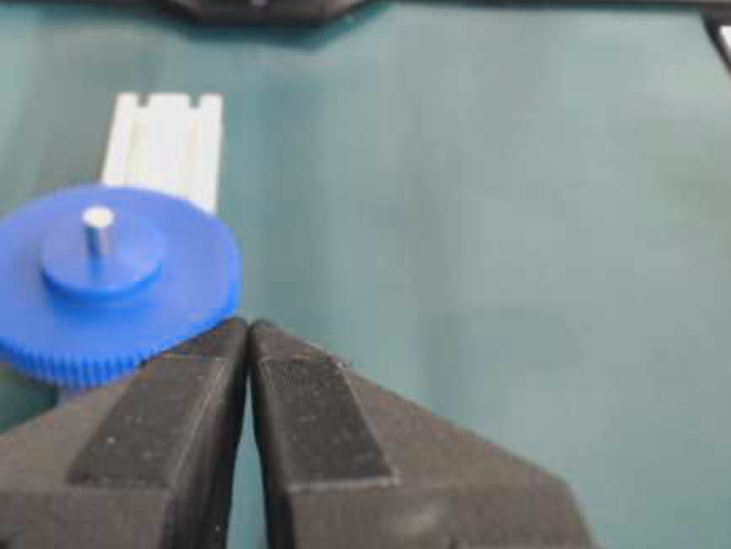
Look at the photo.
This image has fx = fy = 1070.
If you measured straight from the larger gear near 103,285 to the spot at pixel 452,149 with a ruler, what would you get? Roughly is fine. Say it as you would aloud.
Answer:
twenty-nine centimetres
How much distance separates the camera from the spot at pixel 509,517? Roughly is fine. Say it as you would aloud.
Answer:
nine centimetres
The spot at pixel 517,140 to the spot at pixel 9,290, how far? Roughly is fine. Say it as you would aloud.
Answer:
thirty-five centimetres
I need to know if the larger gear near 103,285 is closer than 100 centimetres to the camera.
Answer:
yes
